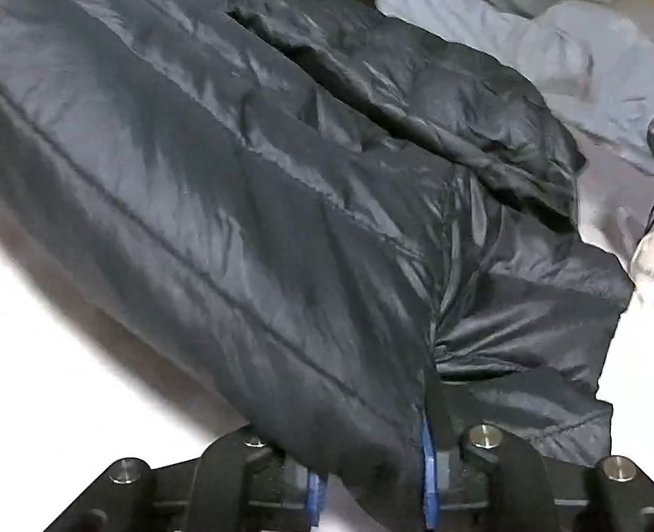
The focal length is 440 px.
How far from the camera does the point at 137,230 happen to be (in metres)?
0.086

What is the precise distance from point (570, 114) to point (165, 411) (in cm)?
60.2

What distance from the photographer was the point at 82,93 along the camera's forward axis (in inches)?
3.69

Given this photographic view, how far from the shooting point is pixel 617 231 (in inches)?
13.58

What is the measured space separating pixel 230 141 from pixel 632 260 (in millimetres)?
332

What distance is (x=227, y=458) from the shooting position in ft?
0.239

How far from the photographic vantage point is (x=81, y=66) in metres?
0.099

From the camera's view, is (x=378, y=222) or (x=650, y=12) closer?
(x=378, y=222)

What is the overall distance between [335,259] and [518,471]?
2.49 inches

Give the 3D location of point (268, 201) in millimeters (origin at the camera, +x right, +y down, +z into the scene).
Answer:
(-15, -16, 108)

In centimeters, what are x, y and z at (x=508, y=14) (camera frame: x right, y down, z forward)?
(24.2, -34.3, 49.5)

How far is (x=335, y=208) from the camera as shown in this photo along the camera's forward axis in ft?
0.421

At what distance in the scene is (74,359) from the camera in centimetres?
13.2

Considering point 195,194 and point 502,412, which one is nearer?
point 195,194

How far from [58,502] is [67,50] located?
0.131 m

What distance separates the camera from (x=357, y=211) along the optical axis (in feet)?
0.440

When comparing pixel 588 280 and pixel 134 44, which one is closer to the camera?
pixel 134 44

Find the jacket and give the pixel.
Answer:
(199, 155)
